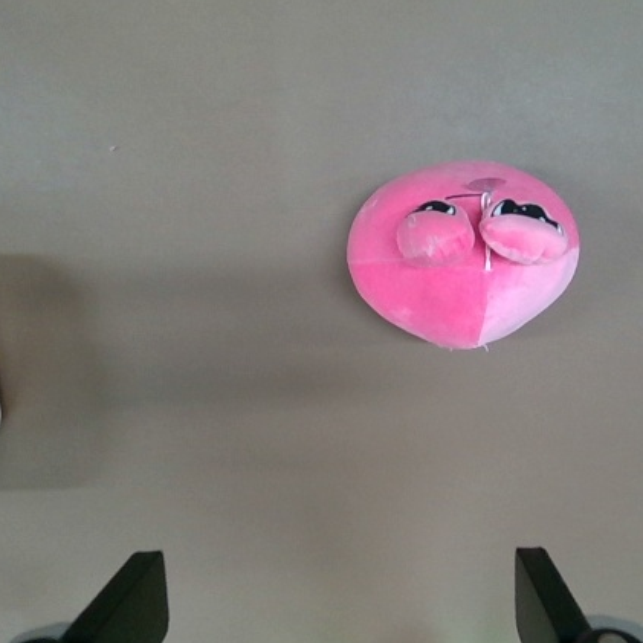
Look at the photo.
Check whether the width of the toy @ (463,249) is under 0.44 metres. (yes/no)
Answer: yes
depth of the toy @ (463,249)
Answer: 37.6 centimetres
